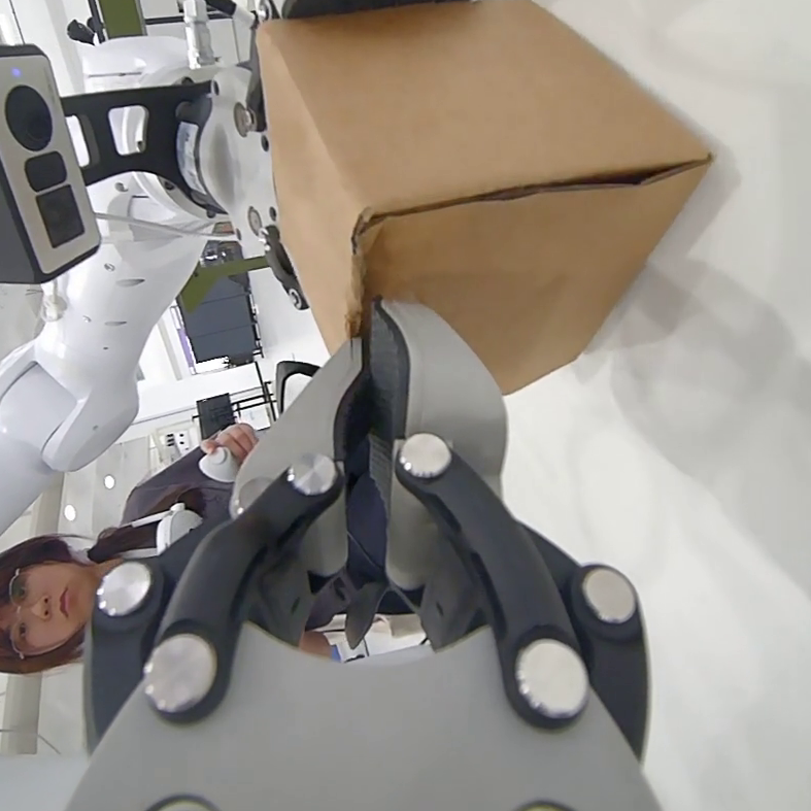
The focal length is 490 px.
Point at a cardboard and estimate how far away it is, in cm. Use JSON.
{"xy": [464, 161], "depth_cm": 9.7}
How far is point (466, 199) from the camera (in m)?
0.093
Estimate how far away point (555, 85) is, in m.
0.114
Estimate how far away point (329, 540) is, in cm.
8.4
